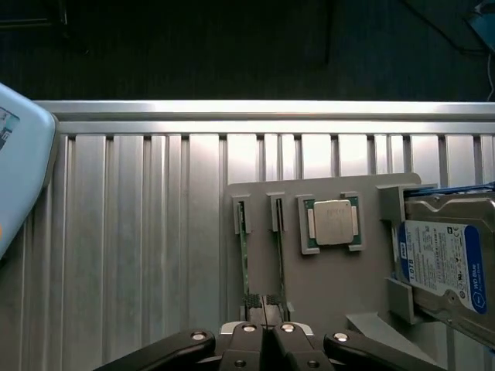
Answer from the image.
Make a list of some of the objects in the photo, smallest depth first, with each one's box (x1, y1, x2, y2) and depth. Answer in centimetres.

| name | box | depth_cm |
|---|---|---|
| blue cable | [404, 182, 495, 197] | 19.1 |
| computer processor chip | [396, 192, 495, 348] | 22.9 |
| light blue plastic device | [0, 83, 57, 258] | 27.7 |
| gray plastic holder | [386, 277, 418, 325] | 28.8 |
| gray plastic holder | [267, 192, 287, 232] | 29.2 |
| gray plastic holder | [232, 195, 252, 235] | 29.3 |
| gray plastic holder | [377, 184, 437, 227] | 29.3 |
| computer processor chip | [313, 199, 354, 245] | 30.0 |
| gray plastic holder | [296, 194, 320, 255] | 30.0 |
| gray plastic holder | [340, 191, 366, 251] | 30.3 |

